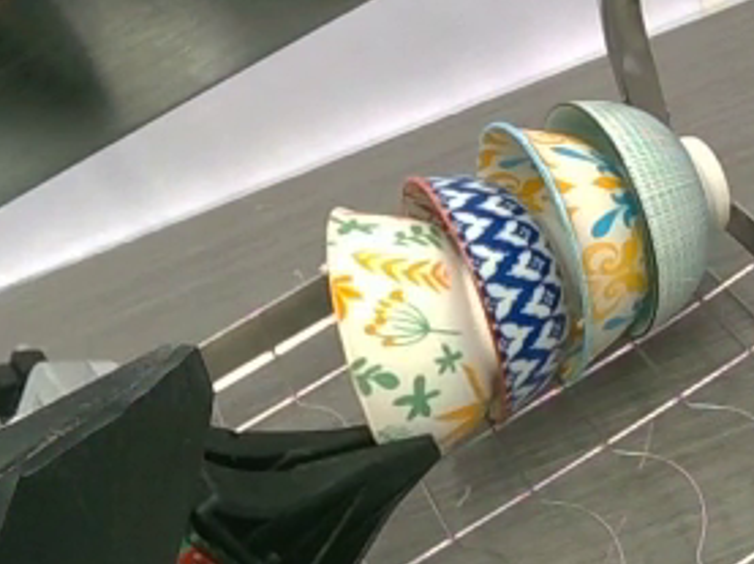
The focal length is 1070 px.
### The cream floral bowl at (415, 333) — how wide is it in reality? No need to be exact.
~57 mm

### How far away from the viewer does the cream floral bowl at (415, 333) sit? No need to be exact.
~414 mm

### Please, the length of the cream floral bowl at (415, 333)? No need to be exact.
~95 mm

